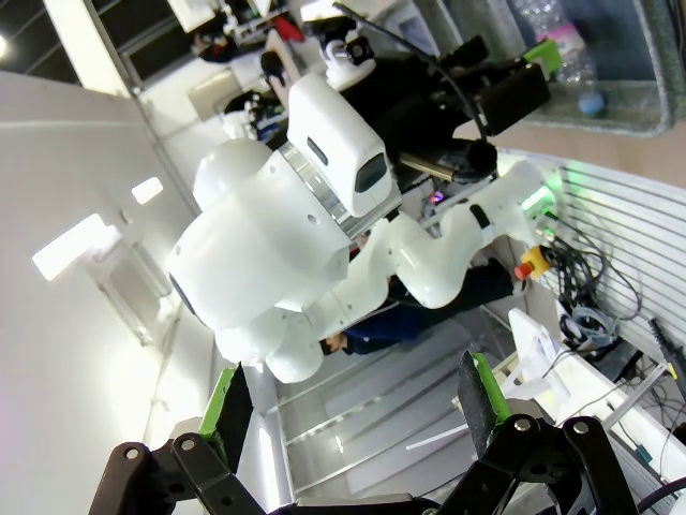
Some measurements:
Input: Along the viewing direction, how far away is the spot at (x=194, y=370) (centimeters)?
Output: Somewhere near 308.3 cm.
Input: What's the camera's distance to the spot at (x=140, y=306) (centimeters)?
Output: It's roughly 280.6 cm from the lens.
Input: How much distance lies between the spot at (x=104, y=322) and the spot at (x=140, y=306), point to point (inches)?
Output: I'd say 22.9 in.
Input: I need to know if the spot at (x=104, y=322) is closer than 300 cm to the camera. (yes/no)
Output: Yes
